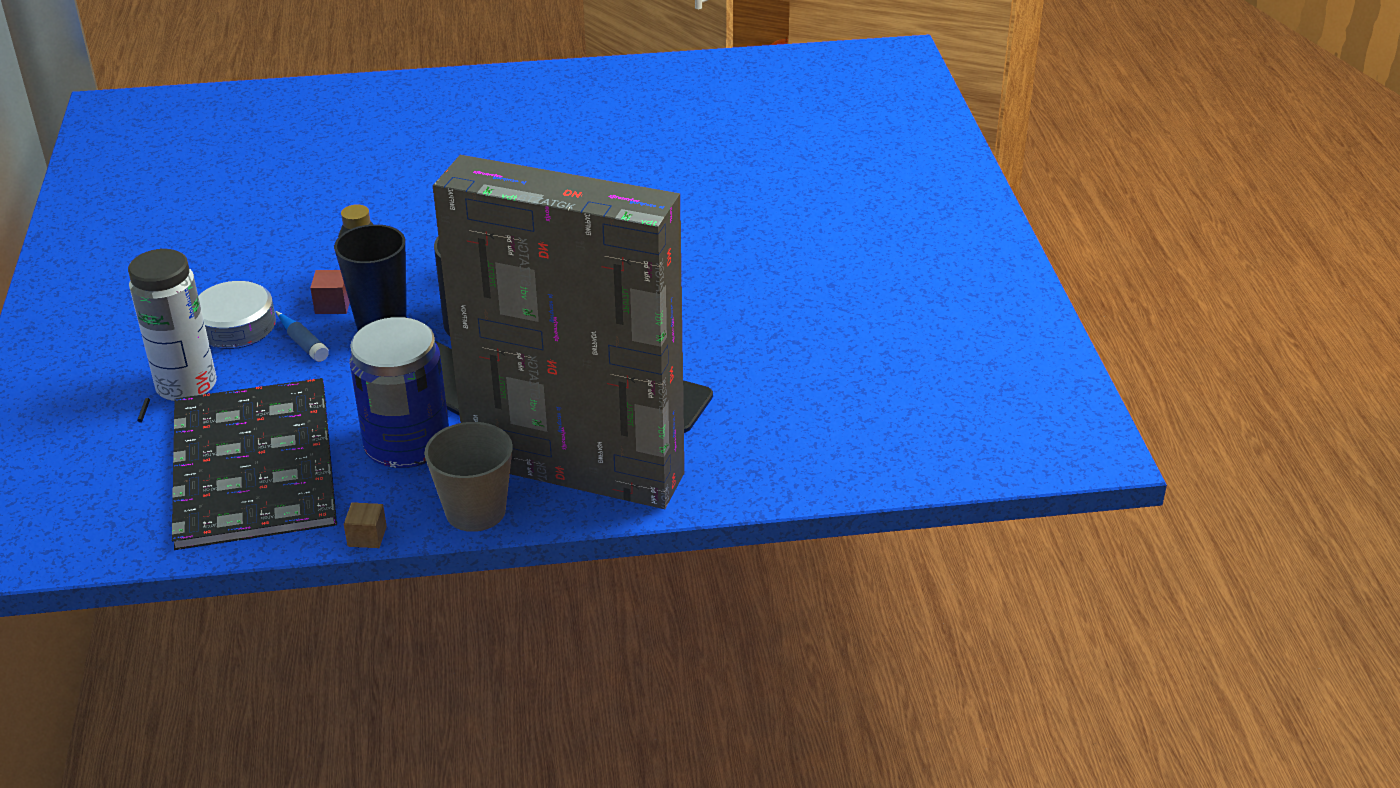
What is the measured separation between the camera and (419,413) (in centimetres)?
163.6

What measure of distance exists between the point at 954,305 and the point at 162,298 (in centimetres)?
82.8

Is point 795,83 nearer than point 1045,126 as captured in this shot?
Yes

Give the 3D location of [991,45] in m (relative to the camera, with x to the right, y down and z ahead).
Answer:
(0.447, -0.535, 2.646)

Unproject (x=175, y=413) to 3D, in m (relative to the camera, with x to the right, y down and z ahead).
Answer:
(-0.525, 0.020, 1.727)

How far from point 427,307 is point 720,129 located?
507 millimetres

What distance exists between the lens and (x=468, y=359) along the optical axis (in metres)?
1.594

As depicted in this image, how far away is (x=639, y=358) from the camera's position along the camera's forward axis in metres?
1.525

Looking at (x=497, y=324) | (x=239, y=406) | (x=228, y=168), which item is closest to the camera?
(x=497, y=324)

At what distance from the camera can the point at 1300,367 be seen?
283.8 cm

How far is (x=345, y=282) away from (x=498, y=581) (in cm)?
77.1

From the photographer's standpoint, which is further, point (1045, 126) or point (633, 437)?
point (1045, 126)

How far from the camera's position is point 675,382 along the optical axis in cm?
157.4

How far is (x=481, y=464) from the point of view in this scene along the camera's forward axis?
1.629 meters

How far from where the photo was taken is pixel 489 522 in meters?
1.602

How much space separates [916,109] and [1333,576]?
0.910 m

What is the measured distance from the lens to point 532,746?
7.275 feet
